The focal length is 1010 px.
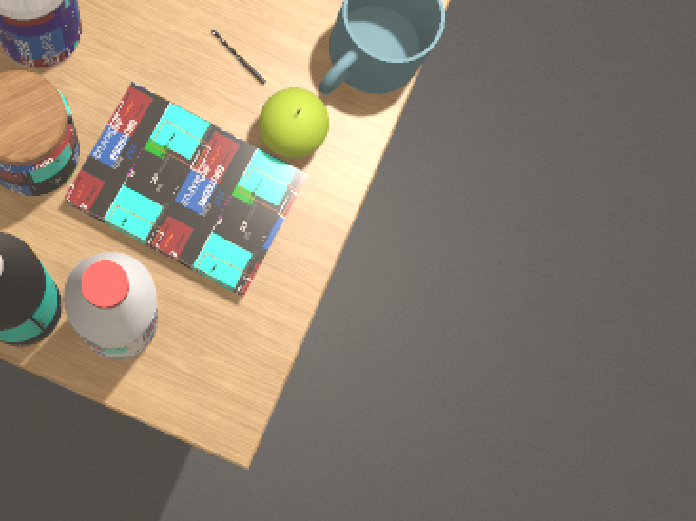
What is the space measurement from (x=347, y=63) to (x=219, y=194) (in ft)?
0.499

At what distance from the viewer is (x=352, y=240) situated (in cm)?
165.2

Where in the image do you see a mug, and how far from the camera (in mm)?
[386,27], 916 mm

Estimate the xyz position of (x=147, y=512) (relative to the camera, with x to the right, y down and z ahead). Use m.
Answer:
(-0.305, 0.384, 1.518)

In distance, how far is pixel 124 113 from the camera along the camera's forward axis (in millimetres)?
844

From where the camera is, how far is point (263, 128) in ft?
2.768

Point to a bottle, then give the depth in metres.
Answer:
(2,289), 0.645 metres

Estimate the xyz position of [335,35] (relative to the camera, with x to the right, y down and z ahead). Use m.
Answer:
(-0.011, -0.194, 0.870)

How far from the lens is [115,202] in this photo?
2.719ft

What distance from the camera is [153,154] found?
84.2 cm

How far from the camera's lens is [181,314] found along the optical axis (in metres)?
0.841

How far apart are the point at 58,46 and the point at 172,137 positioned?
12.1cm

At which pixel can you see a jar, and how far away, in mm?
(23, 132), 742 mm

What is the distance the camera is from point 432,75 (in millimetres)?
1728

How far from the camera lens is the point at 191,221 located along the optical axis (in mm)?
838
